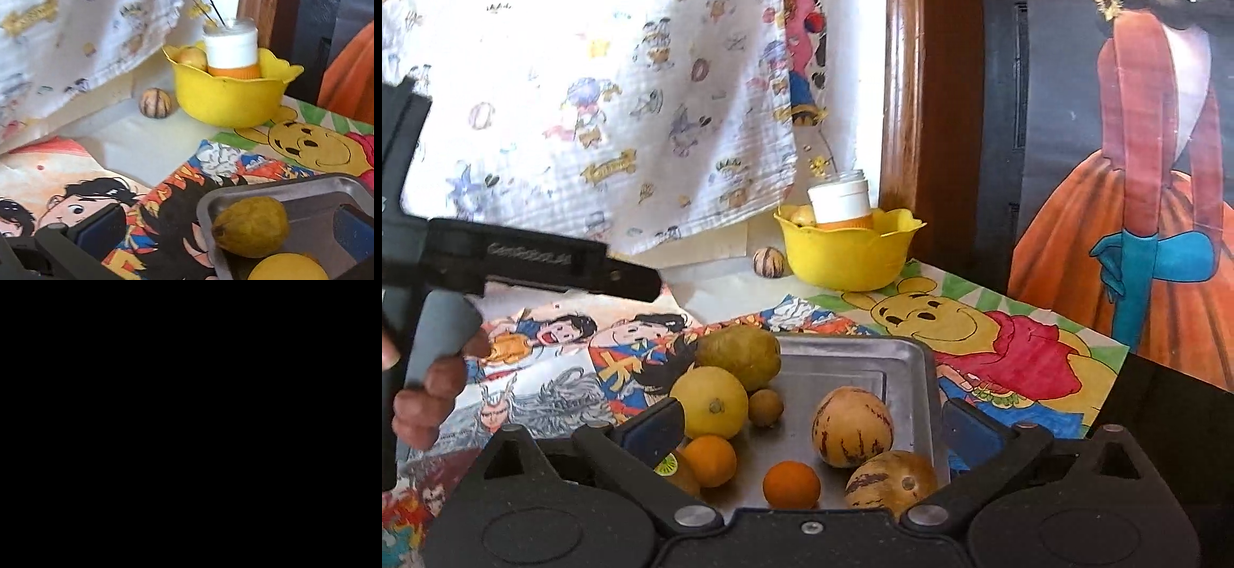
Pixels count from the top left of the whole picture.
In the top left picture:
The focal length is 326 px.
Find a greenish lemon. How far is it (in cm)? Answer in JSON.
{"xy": [251, 227], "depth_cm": 25.2}
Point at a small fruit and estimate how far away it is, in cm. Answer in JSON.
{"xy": [193, 56], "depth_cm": 49.1}
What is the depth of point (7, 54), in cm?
22.5
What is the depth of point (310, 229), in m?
0.314
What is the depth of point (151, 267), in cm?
24.7
